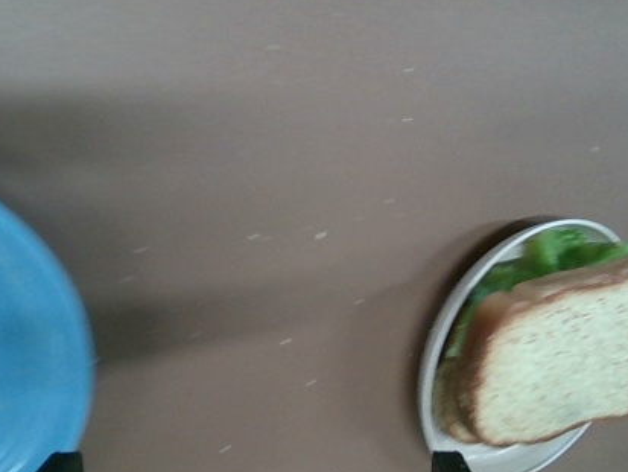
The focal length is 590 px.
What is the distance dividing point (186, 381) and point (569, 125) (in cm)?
29.7

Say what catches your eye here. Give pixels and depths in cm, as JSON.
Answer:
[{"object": "beige plate", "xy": [426, 379], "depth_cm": 37.6}]

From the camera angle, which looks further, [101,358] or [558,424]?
[558,424]

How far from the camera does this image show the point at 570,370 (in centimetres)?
37.3

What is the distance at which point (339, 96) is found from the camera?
31.4 centimetres

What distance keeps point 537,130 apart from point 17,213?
1.025 feet

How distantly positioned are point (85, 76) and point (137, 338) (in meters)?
0.129

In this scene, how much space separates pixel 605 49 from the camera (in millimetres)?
397

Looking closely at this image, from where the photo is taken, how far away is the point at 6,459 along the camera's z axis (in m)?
0.263

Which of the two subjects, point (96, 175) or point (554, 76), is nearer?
point (96, 175)

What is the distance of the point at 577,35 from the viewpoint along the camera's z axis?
1.251 feet

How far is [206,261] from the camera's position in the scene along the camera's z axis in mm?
302

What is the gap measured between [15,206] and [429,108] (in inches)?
8.85

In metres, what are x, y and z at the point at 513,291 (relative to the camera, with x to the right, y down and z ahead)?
(0.118, 0.033, 0.352)

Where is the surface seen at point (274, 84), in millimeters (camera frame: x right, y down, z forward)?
(-20, -76, 295)

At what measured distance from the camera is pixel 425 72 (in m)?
0.335

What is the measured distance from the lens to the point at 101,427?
0.978 feet

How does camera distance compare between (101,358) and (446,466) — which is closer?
(446,466)
